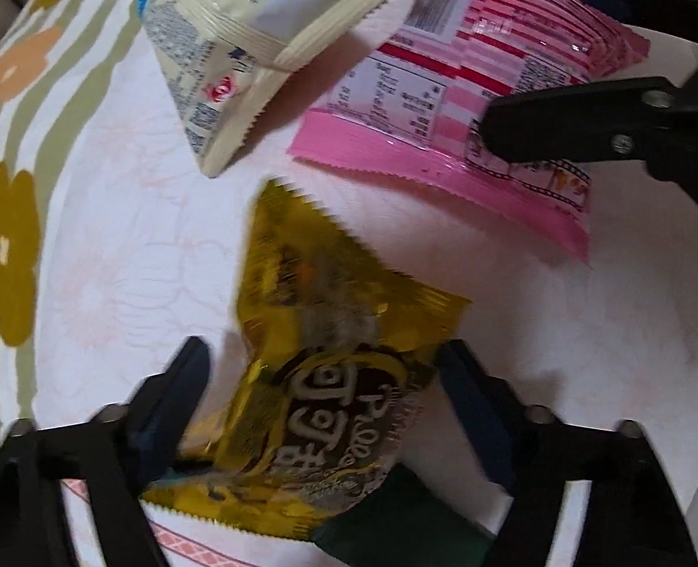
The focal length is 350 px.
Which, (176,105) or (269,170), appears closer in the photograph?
(176,105)

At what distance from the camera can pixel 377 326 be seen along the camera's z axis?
9.2 centimetres

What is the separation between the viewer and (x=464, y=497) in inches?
4.84

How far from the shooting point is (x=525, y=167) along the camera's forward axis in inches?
3.77

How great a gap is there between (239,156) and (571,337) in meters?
0.16

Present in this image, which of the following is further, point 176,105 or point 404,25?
point 176,105

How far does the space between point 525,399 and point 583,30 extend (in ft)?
0.44

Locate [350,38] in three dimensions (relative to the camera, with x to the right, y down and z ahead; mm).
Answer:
(3, -120, 145)

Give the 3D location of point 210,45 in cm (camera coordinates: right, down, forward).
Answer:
(-4.5, -7.7, 9.0)

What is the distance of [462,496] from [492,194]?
118 millimetres

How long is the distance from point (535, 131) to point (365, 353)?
7.0cm

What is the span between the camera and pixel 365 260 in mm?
97

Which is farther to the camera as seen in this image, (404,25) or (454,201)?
(454,201)

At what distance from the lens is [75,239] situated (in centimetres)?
14.9

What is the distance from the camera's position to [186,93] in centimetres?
10.7

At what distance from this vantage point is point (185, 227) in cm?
14.3

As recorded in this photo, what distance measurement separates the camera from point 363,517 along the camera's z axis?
11.8cm
